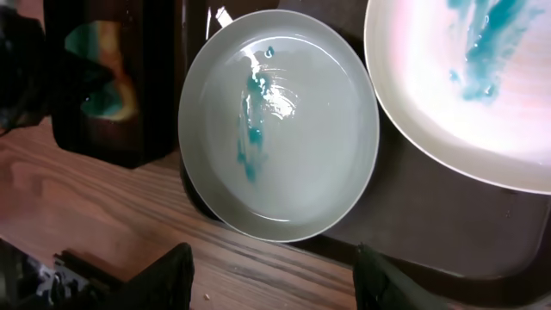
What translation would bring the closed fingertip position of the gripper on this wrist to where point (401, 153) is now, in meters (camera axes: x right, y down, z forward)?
(0.092, -0.035, 0.103)

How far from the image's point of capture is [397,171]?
20.1cm

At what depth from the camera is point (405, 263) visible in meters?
0.206

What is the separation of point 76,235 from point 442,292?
0.514 meters

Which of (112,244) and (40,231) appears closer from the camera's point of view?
(112,244)

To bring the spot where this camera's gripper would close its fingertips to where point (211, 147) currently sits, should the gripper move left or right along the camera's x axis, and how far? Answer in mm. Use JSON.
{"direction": "left", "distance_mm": 61}

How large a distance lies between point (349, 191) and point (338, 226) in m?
0.036

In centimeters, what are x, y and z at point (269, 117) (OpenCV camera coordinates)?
(-0.3, -3.2, 24.4)

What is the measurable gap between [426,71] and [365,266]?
0.149 m

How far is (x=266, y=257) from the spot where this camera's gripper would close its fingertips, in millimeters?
188

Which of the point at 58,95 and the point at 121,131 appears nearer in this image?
the point at 58,95

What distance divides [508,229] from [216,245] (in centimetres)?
25.0

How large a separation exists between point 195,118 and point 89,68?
5.31 inches

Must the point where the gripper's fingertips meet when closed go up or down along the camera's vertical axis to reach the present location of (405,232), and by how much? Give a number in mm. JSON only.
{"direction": "down", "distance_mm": 23}

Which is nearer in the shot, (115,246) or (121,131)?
(121,131)

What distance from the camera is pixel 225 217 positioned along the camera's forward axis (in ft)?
0.852

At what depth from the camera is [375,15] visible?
0.186 metres

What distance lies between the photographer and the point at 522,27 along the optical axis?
157mm

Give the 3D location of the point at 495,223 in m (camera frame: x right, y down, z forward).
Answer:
(0.141, 0.044, 0.176)

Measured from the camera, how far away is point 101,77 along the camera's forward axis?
1.003 feet

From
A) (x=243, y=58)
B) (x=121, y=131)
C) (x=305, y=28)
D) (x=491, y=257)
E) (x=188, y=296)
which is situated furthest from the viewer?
(x=121, y=131)

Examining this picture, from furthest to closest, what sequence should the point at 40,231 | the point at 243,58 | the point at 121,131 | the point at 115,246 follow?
1. the point at 40,231
2. the point at 115,246
3. the point at 121,131
4. the point at 243,58

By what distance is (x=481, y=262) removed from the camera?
0.598ft

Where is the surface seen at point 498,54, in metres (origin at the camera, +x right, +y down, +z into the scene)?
(0.133, -0.058, 0.162)

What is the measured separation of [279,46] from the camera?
231 millimetres

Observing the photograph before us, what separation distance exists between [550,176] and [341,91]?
0.425ft

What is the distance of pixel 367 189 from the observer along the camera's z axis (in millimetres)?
213
